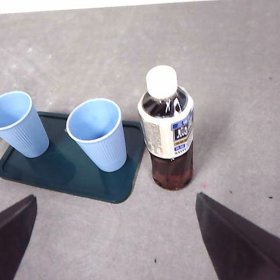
Is the tray at (x=71, y=176) less than 50cm from where the fingers end? Answer yes or no.
Answer:
yes
